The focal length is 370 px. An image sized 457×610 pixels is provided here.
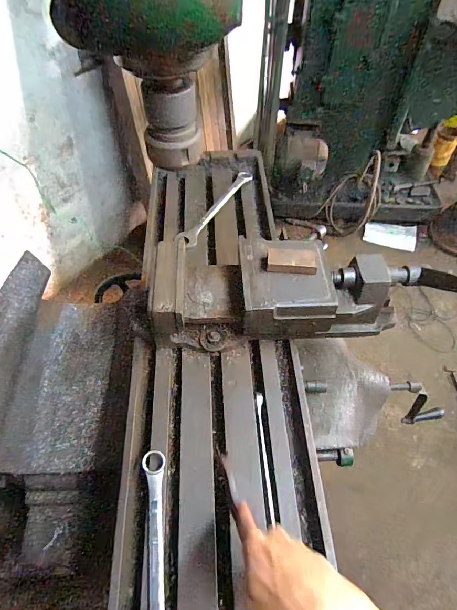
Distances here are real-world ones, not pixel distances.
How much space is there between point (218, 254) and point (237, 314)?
0.624ft

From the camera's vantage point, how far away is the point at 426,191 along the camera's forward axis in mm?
2172

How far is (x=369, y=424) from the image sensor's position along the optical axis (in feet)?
2.516

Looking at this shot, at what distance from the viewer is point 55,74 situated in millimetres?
1441

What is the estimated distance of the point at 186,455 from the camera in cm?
47.8

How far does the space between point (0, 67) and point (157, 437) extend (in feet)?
4.611

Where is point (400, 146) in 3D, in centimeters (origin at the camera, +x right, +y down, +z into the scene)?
(98.1, -89.7, 223.8)

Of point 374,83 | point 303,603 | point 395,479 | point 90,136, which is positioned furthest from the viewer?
point 374,83

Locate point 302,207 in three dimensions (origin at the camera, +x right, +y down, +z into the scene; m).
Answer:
(0.406, -0.528, 2.109)

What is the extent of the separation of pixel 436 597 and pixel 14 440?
1438 mm

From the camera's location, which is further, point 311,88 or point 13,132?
point 311,88

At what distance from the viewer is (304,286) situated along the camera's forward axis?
1.758ft

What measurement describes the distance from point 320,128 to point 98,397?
5.611ft

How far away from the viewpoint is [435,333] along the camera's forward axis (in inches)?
67.59

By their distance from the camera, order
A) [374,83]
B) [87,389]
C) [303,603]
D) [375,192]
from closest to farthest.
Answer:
1. [303,603]
2. [87,389]
3. [374,83]
4. [375,192]

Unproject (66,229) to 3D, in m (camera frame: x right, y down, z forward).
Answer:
(-0.755, -0.344, 1.717)

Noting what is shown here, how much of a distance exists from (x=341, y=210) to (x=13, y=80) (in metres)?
1.586

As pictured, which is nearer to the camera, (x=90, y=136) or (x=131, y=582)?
(x=131, y=582)

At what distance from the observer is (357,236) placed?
6.957 ft

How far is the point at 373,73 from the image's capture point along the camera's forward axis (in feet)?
5.889

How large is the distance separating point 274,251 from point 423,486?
4.233ft

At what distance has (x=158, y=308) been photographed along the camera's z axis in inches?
20.06

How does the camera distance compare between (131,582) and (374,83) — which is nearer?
(131,582)
